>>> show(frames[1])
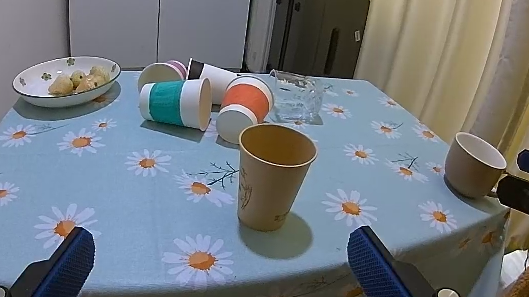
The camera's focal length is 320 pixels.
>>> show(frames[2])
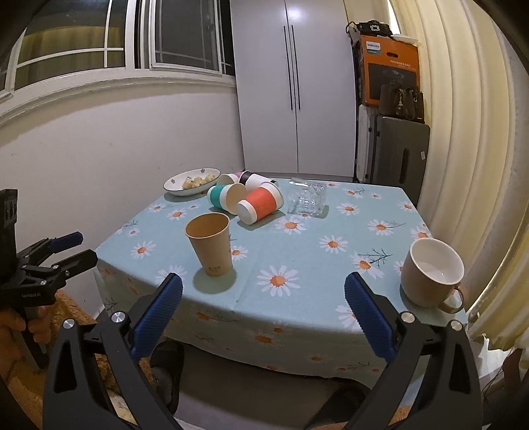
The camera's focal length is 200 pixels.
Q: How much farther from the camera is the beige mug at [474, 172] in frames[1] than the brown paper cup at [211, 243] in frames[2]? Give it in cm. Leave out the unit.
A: 5.8
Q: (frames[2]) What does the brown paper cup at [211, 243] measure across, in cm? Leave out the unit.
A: 5.8
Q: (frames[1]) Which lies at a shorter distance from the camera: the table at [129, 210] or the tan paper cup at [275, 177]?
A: tan paper cup
